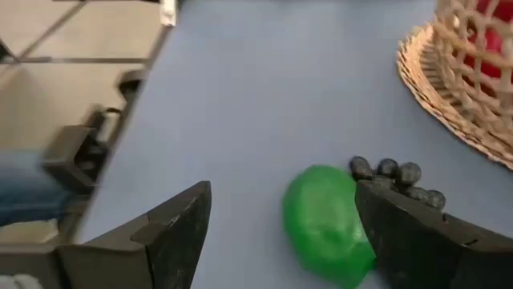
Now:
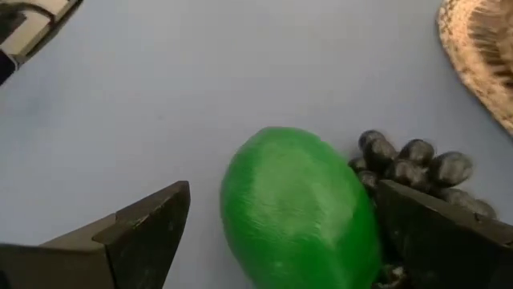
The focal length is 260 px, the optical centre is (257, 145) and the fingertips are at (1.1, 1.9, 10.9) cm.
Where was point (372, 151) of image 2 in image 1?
[356, 171]
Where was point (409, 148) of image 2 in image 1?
[381, 166]
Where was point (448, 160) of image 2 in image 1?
[405, 169]
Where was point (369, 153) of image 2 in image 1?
[355, 172]
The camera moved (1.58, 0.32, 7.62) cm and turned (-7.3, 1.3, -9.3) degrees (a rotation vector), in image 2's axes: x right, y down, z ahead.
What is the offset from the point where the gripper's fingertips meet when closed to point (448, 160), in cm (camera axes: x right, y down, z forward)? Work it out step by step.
Same point in image 1: (405, 169)
Lens distortion: small
Without the rotation = (405, 169) rotated by (7.3, -1.3, 9.3) degrees = (393, 158)
Shift in x = 393 - 448 = -55 px
Pixels from centre = 393 - 257 = 136 px
Depth = (focal length * move right - pixels from centre * move ahead) / shift = (260 * 1.58 - 136 * 7.62) / (-55) = (410.8 - 1036.32) / (-55) = -625.52 / (-55) = 11.4 cm
Right of the camera = (x - centre x) * depth / focal length = (448 - 257) * 11.4 / 260 = 8.4 cm
Down from the camera = (y - centre y) * depth / focal length = (160 - 145) * 11.4 / 260 = 0.7 cm
Offset = (right, down, depth) - fingertips = (8.4, 0.7, 11.4) - (1.1, 1.9, 10.9) = (7.3, -1.2, 0.5) cm
Between the fingers? no
